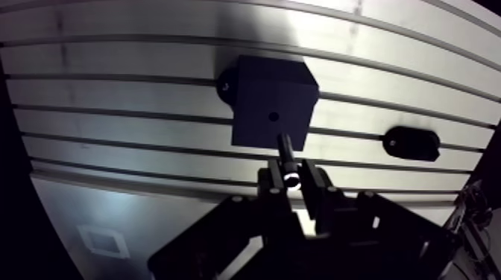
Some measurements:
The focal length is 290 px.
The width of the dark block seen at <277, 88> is 72 mm.
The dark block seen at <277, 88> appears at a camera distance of 253 mm.
